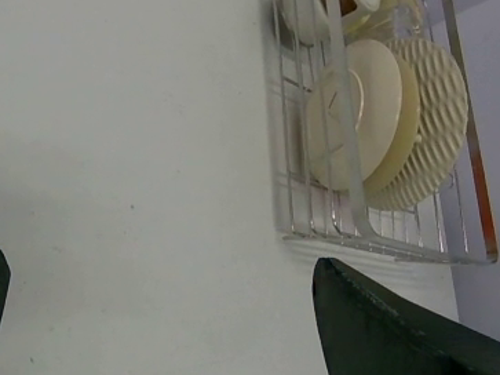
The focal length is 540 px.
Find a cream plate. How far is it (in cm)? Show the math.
Pixel: (431, 160)
Edges: (413, 204), (433, 42)
Apparent span = sqrt((433 - 413)^2 + (204 - 42)^2) = 163 px
Real span ≈ 15.6 cm
Distance = focal length * real span / apparent span = 540 * 15.6 / 163 = 51.7 cm
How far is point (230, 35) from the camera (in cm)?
57.1
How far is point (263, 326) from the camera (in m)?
0.508
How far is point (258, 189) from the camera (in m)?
0.545
